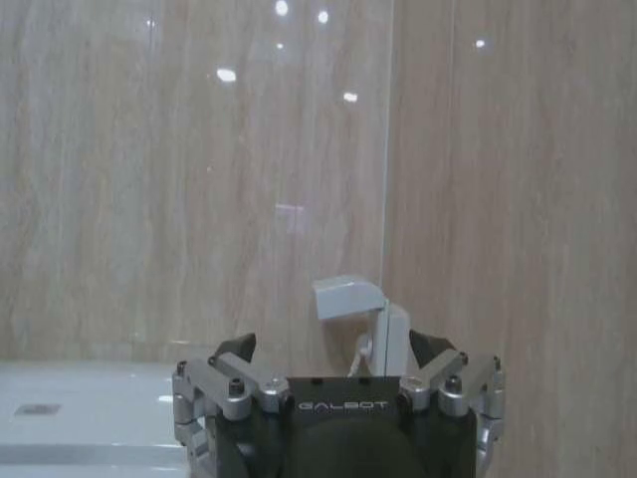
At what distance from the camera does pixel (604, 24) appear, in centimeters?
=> 21 centimeters
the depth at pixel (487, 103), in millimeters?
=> 330 millimeters
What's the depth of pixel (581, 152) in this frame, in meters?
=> 0.22 meters
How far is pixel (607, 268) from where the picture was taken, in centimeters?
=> 20 centimeters
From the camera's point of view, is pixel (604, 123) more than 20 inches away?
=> No
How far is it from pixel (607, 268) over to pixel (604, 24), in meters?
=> 0.12 meters
